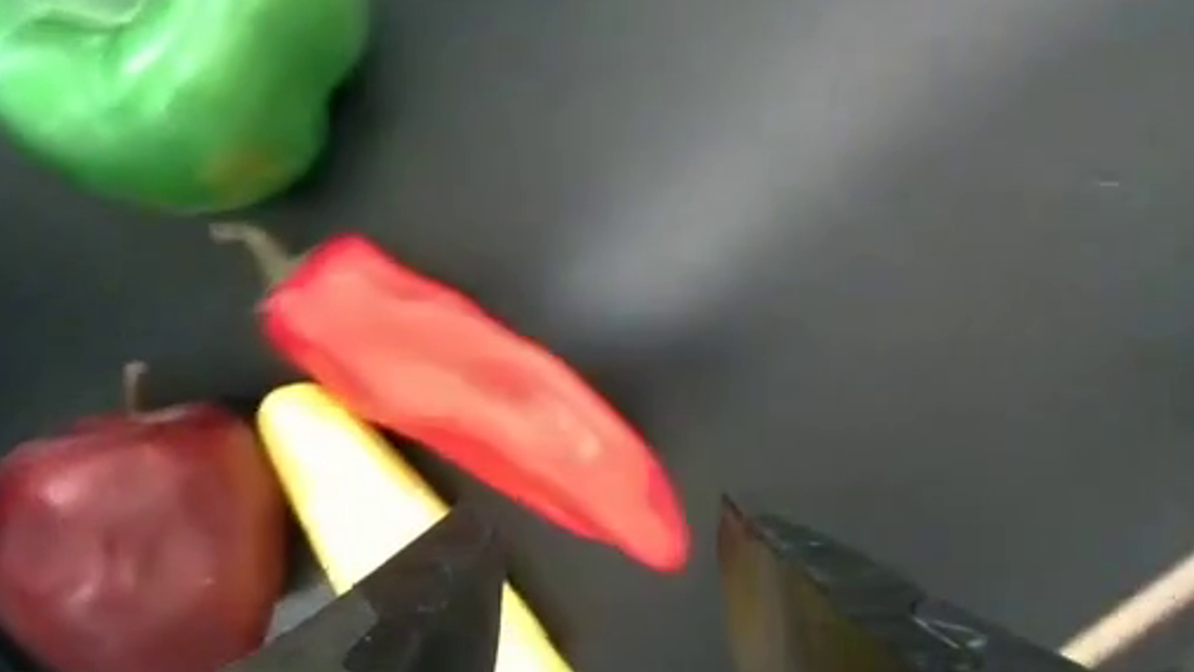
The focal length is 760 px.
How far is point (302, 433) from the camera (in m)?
0.188
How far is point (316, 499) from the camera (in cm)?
19.1
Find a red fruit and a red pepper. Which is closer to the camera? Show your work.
Red fruit: at (130, 515), depth ≈ 16.5 cm
Red pepper: at (398, 344), depth ≈ 18.7 cm
Comparison: 16.5 < 18.7
Closer to the camera: red fruit
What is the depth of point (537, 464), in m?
0.194
